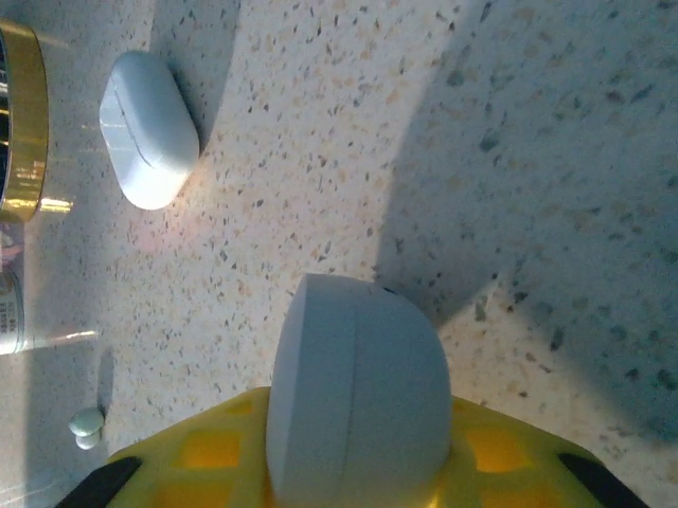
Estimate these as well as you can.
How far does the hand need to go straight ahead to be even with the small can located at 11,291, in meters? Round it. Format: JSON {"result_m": 0.23}
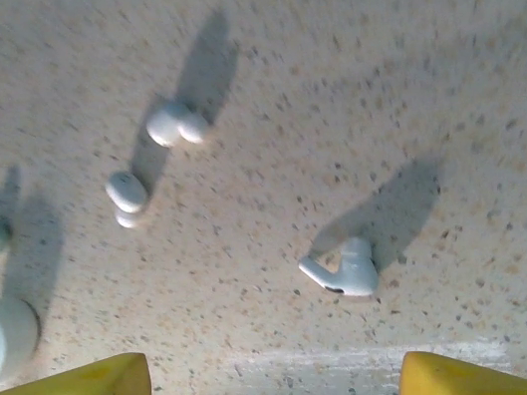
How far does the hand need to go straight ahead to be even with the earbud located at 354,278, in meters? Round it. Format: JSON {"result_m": 0.05}
